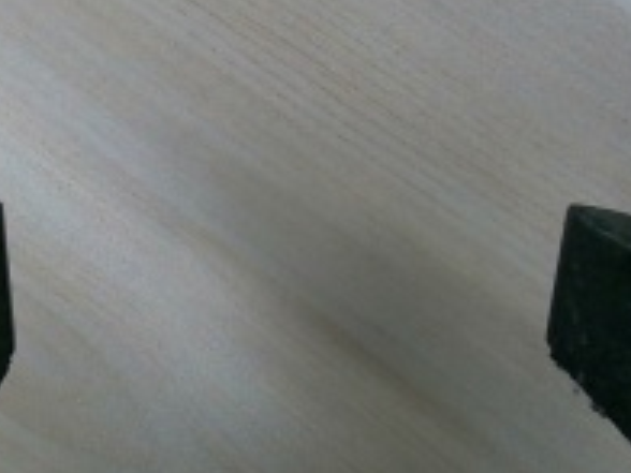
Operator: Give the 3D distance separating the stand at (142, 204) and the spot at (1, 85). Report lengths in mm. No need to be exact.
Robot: Not visible.
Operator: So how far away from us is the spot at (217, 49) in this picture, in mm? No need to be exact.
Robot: 143
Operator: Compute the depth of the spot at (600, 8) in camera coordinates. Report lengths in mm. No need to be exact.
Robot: 138
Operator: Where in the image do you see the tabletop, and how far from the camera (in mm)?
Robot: (265, 53), 142 millimetres
